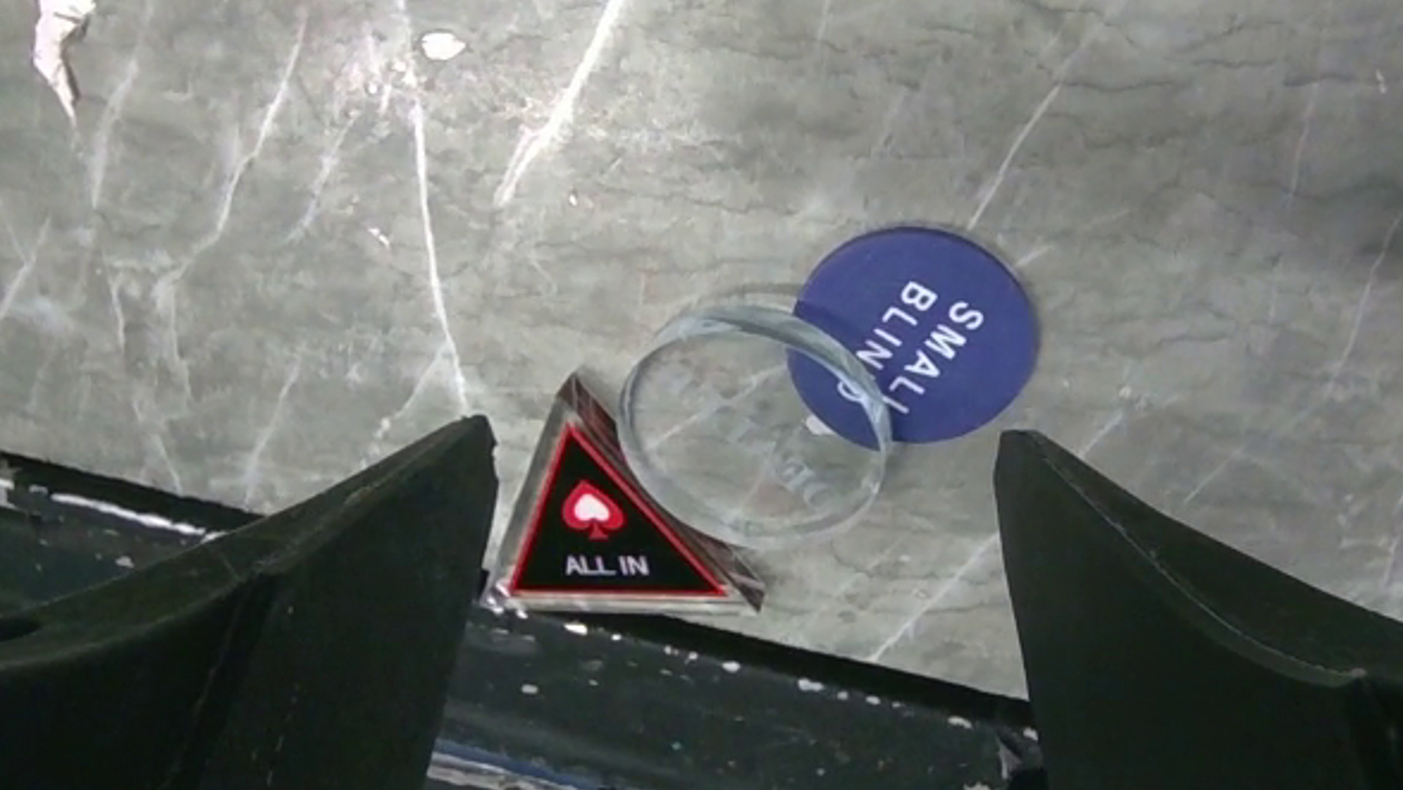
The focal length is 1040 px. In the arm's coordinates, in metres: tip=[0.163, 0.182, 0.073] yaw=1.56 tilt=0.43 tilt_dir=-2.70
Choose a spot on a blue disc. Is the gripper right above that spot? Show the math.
Blue disc: at (912, 294)
Where the gripper would land: (815, 261)
Offset right in the image ≈ 0.020 m
Offset up in the image ≈ -0.005 m
Image right, in the arm's axes = (cos(yaw), sin(yaw)) = (cos(1.56), sin(1.56)) = (0.011, 1.000)
Image up, in the arm's axes = (-sin(yaw), cos(yaw)) = (-1.000, 0.011)
Move = offset right × image right + offset up × image up = 0.020 × (0.011, 1.000) + (-0.005) × (-1.000, 0.011) = (0.005, 0.020) m
Goal = tip + move = (0.163, 0.182) + (0.005, 0.020) = (0.168, 0.202) m
Distance to move = √(0.005² + 0.020²) = 0.021 m
Lined up (within 0.02 m)? 0.021 ≥ 0.02, so no
